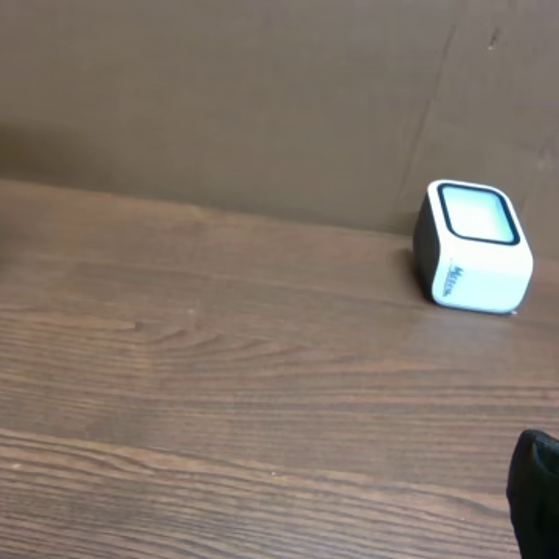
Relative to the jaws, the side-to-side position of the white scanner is twenty-two centimetres right.
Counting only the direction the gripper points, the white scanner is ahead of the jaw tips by thirty-six centimetres.
